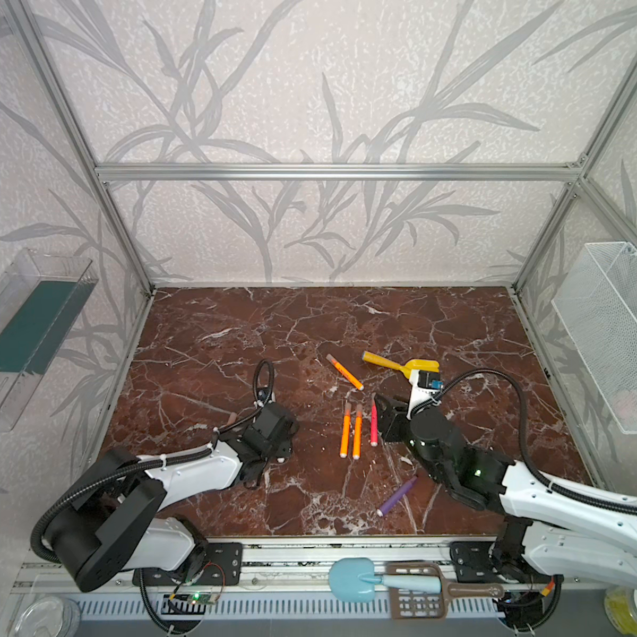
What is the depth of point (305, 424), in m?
0.939
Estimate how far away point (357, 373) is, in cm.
103.4
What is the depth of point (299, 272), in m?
1.248
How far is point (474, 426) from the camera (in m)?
0.943
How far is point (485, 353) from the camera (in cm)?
108.2
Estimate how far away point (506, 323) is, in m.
1.151
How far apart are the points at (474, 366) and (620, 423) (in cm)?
36.6
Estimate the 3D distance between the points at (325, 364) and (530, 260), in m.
0.708
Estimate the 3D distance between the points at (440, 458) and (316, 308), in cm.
66.1
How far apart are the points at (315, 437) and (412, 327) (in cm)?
44.0
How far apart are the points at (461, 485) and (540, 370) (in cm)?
61.2
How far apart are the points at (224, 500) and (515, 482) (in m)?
0.573
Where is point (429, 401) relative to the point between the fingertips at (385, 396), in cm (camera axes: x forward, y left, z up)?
-12.8, -5.5, 1.6
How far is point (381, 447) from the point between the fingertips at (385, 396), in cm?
17.2
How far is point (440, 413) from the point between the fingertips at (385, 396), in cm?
20.3
